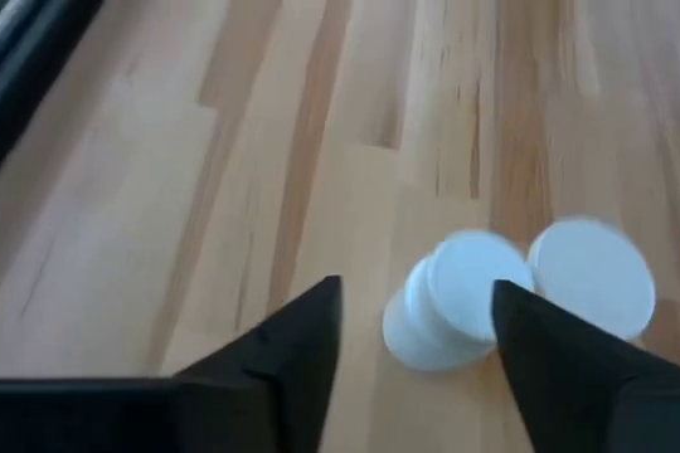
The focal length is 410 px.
| L/R offset from the jaws to the white cap at column 587, row 259 | 6.0 centimeters to the right |
| forward reach from the jaw tips to the white cap at column 587, row 259 | 3.4 centimeters |
